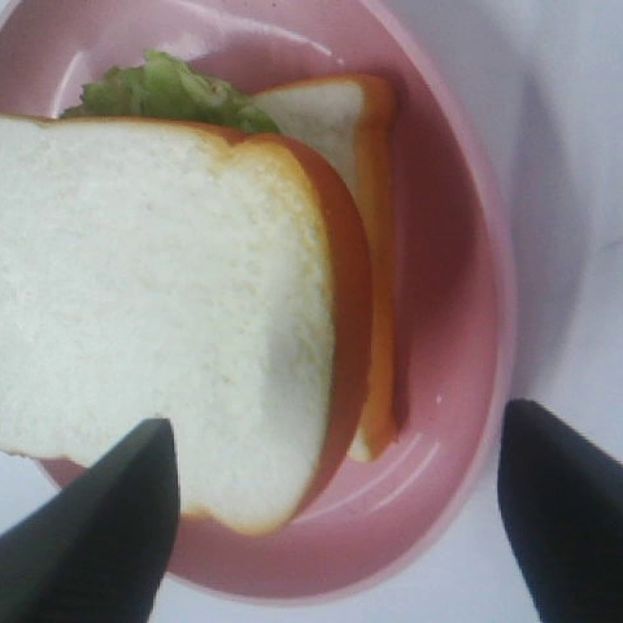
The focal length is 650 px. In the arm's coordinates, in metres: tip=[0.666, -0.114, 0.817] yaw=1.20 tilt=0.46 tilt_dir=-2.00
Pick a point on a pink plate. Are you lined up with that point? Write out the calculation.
Pink plate: at (387, 506)
Spot straight below the gripper: (441, 316)
Offset right in the image ≈ -0.009 m
Offset up in the image ≈ -0.062 m
Image right, in the arm's axes = (cos(yaw), sin(yaw)) = (cos(1.20), sin(1.20)) = (0.362, 0.932)
Image up, in the arm's axes = (-sin(yaw), cos(yaw)) = (-0.932, 0.362)
Move = offset right * image right + offset up * image up = -0.009 * (0.362, 0.932) + (-0.062) * (-0.932, 0.362) = (0.055, -0.031) m
Target = tip + move = (0.666, -0.114) + (0.055, -0.031) = (0.721, -0.145) m
Distance to move = sqrt(0.055^2 + (-0.031)^2) = 0.063 m
Lined up (within 0.02 m)? 0.063 >= 0.02, so no
